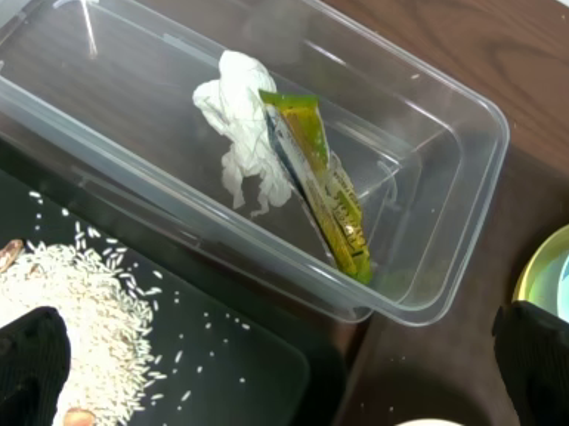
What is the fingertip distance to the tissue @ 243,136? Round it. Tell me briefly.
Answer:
Something like 21 cm.
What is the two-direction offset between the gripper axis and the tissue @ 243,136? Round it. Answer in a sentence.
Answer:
The gripper should go 2 cm to the left and 5 cm down.
